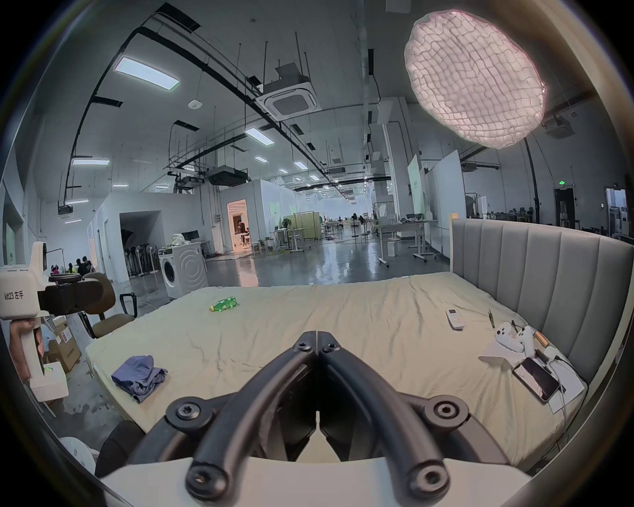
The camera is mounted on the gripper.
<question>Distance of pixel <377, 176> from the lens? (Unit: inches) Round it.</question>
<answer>284 inches from the camera.</answer>
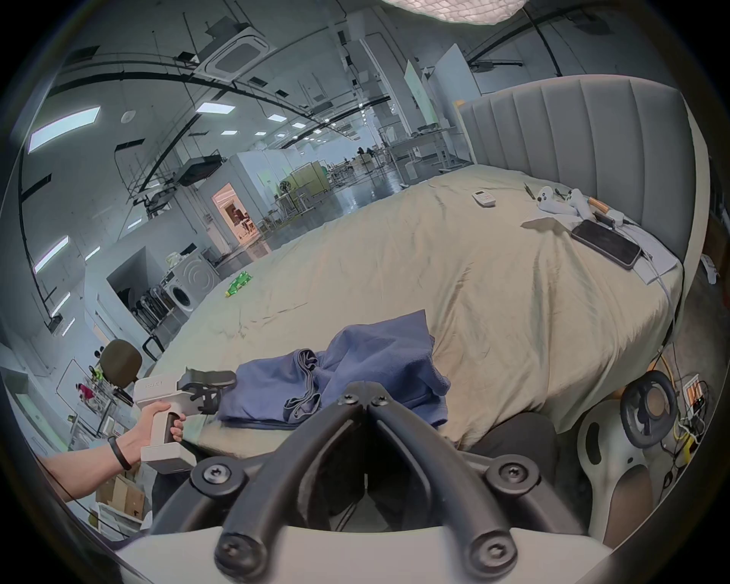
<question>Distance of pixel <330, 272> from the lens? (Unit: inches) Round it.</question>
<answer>25 inches from the camera.</answer>
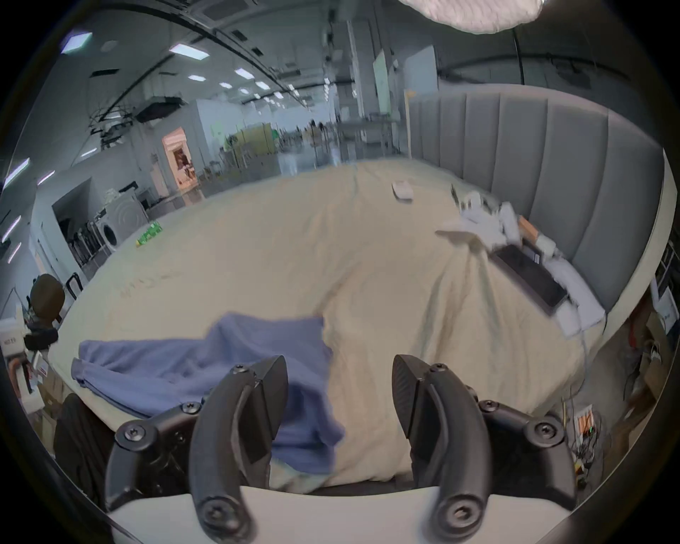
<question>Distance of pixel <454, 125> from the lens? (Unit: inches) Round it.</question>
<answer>20 inches from the camera.</answer>
